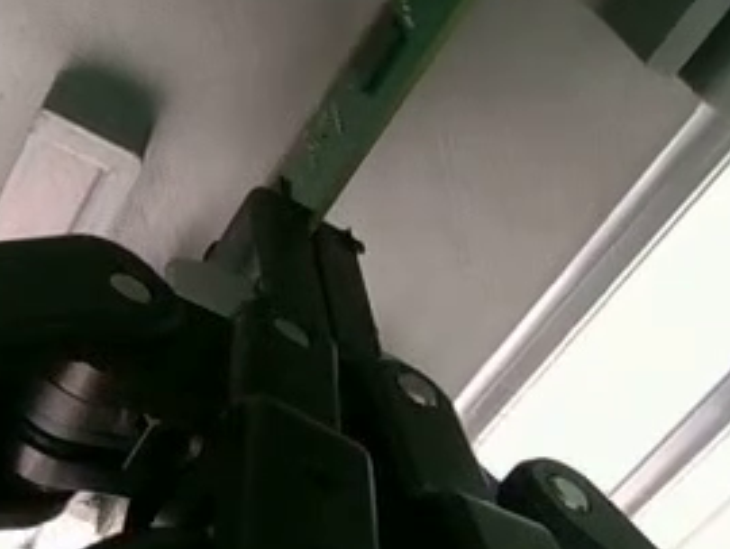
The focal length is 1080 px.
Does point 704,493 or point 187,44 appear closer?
point 187,44

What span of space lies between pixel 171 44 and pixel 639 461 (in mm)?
125

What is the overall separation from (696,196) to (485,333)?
1.67 inches

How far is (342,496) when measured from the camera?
9.4 centimetres

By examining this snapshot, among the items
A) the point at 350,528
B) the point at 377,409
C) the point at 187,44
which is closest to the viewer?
the point at 350,528

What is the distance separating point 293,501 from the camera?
0.293 ft

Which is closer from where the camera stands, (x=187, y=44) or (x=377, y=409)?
(x=377, y=409)

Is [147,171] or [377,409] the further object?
[147,171]

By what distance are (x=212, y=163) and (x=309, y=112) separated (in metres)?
0.018

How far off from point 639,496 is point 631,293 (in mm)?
49

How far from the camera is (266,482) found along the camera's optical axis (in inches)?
3.53

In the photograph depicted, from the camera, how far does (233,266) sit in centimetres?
15.2

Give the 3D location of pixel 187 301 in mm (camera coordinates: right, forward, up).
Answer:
(-21, 127, -3)

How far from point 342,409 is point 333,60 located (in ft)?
0.205

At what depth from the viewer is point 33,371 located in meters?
0.103

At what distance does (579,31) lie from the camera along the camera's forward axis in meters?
0.169

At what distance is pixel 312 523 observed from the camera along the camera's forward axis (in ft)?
0.290

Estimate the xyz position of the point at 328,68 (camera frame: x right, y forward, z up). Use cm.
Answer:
(-0.6, 16.8, 3.2)

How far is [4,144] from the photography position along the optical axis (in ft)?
0.554

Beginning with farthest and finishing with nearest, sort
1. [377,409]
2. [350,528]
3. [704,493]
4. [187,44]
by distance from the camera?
1. [704,493]
2. [187,44]
3. [377,409]
4. [350,528]

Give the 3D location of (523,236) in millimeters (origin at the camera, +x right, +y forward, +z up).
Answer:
(26, 187, 6)

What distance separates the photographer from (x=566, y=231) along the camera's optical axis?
187 millimetres

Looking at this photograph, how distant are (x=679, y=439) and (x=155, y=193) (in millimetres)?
115
